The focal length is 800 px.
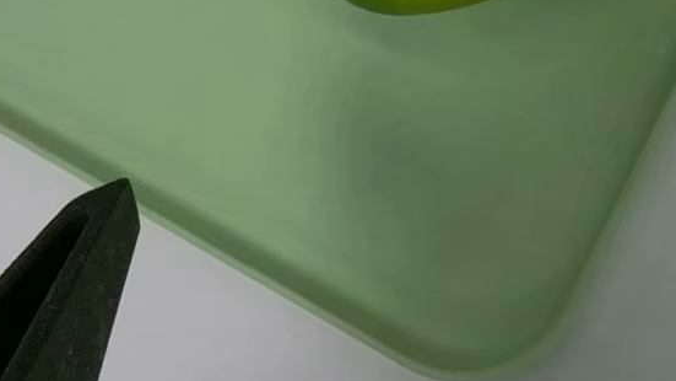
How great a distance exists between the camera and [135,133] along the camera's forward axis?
279 mm

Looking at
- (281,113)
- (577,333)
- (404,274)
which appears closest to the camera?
(577,333)

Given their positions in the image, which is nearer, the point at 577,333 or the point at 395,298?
the point at 577,333

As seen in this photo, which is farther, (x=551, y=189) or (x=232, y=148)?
(x=232, y=148)

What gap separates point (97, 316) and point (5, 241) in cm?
20.9

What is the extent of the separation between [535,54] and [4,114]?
0.20 meters

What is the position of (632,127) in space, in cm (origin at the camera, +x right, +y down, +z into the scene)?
(8.0, -1.7, 21.4)

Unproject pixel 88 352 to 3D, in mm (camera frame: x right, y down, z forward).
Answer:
(-33, 22, 107)

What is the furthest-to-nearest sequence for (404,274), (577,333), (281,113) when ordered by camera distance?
(281,113), (404,274), (577,333)

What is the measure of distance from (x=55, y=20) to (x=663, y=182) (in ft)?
0.71

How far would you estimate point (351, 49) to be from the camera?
0.818 feet

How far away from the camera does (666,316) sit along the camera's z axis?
0.675 ft

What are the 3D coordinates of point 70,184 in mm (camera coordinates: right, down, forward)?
(-96, -2, 290)

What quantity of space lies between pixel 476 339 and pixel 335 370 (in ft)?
0.15

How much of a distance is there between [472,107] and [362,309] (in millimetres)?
68

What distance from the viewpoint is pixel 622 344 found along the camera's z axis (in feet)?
0.69

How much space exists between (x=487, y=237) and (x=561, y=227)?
0.02 meters

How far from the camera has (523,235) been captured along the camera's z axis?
8.74 inches

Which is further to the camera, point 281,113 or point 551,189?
point 281,113

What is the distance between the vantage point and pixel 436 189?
0.23 m

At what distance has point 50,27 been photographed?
29.9 centimetres

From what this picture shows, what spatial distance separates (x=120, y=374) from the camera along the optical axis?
0.896 feet

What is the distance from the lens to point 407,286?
0.23 m
